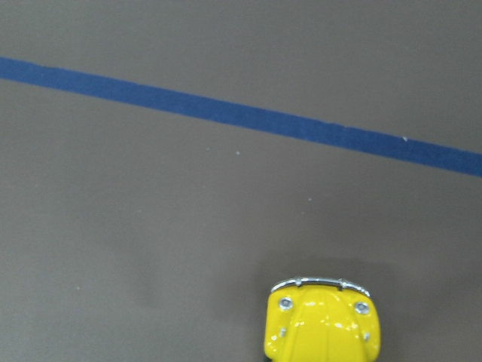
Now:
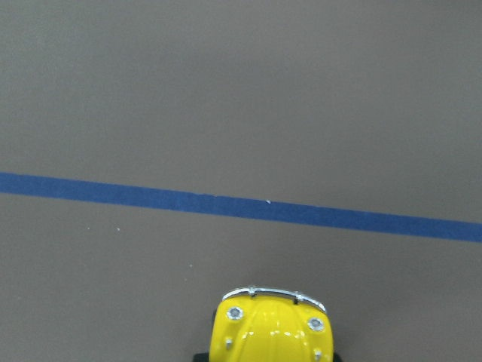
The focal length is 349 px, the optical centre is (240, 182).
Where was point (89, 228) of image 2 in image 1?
[208, 148]
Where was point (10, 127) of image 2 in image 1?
[128, 29]
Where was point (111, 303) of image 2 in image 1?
[227, 226]
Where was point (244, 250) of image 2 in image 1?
[369, 190]
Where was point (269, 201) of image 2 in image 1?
[405, 139]
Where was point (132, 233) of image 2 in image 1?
[251, 158]
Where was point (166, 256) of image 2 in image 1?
[285, 186]
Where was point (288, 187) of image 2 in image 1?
[431, 124]
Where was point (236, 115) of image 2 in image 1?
[381, 30]
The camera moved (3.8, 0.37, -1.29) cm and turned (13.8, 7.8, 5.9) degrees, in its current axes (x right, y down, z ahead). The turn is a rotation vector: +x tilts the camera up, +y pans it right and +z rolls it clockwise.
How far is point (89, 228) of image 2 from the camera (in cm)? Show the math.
Same point in image 1: (208, 148)
Lens distortion: small
With the camera's turn undone = (208, 148) rotated by (-13.8, -7.8, -5.9) degrees = (160, 239)
Parallax in x = 160 - 89 = 71 px
Pixels from centre = 160 - 240 = -80 px
Depth = (focal length * move right - pixels from centre * move ahead) / parallax = (349 * 3.8 - (-80) * (-1.29)) / 71 = (1326.2 - 103.2) / 71 = 1223 / 71 = 17.2 cm
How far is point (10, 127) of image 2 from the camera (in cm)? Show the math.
Same point in image 1: (128, 29)
Lens distortion: small
With the camera's turn undone = (128, 29) rotated by (-13.8, -7.8, -5.9) degrees = (72, 130)
Parallax in x = 72 - 10 = 62 px
Pixels from centre = 72 - 240 = -168 px
Depth = (focal length * move right - pixels from centre * move ahead) / parallax = (349 * 3.8 - (-168) * (-1.29)) / 62 = (1326.2 - 216.72) / 62 = 1109.48 / 62 = 17.9 cm
